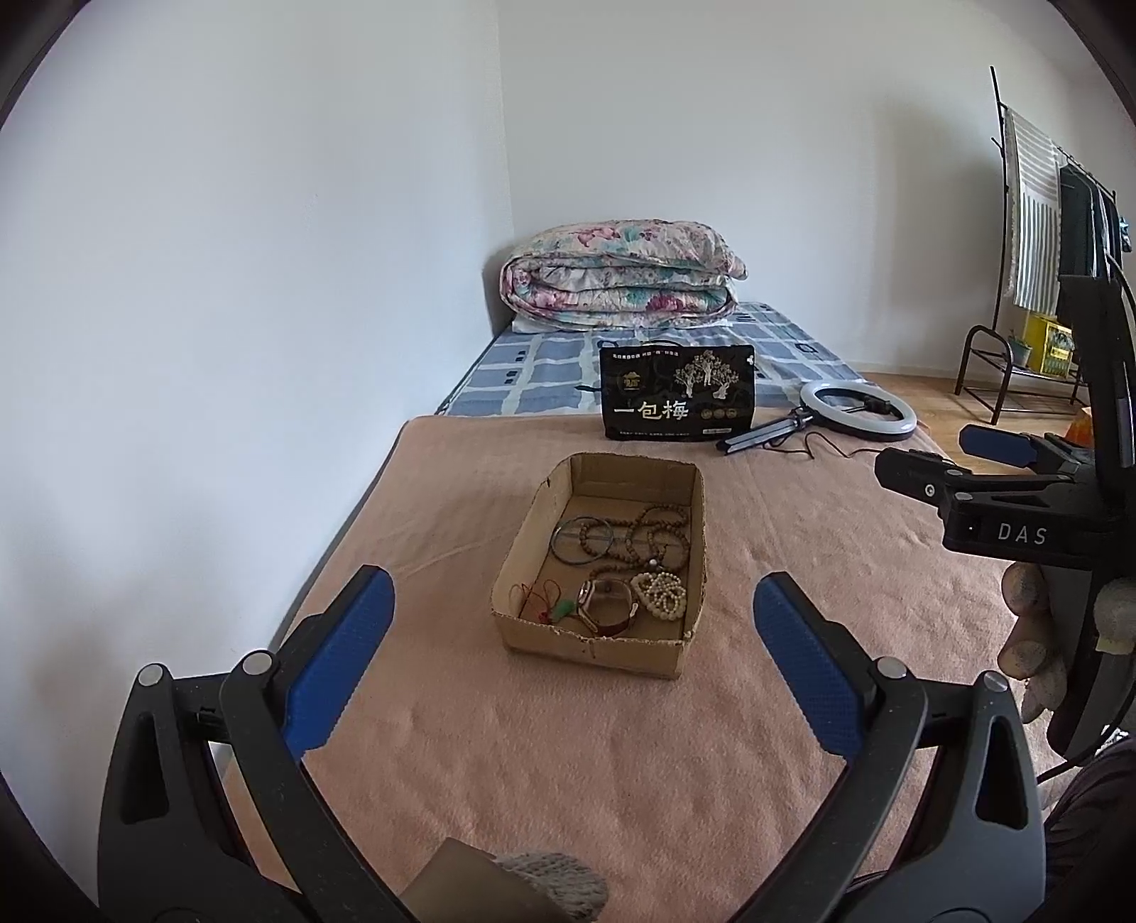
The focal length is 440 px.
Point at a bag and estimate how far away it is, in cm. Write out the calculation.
Position in the image: (676, 402)
Opposite edges: (665, 441), (666, 342)
Span in pixels = sqrt((666 - 665)**2 + (441 - 342)**2) = 99 px
Real span ~ 15.1 cm
Depth = focal length * real span / span in pixels = 440 * 15.1 / 99 = 67.1 cm
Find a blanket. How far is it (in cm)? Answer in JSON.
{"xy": [640, 746], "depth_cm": 27.9}
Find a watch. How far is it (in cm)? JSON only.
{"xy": [608, 598], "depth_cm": 40.2}
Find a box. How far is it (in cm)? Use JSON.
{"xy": [601, 561], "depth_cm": 45.5}
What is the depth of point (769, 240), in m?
1.514
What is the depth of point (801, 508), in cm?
50.6
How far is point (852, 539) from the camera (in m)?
0.441
